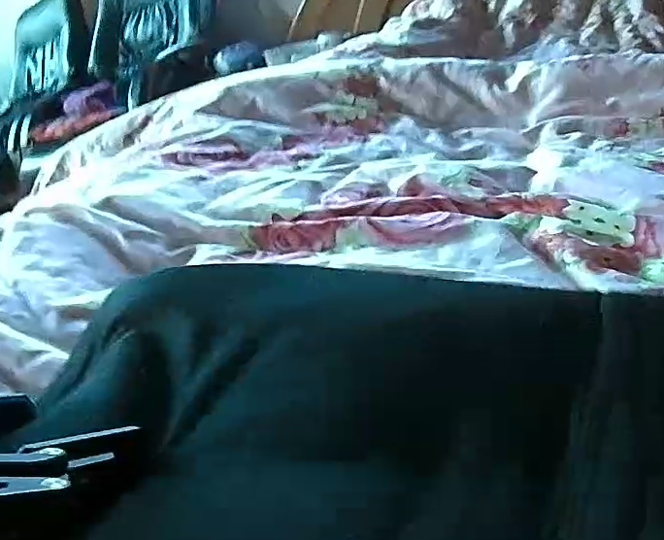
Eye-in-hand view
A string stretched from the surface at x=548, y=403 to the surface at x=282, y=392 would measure 3.1 in.
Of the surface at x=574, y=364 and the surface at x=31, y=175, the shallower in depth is the surface at x=574, y=364.
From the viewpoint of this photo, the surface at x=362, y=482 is 5.8 in away.
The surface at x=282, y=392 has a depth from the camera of 7.1 in.
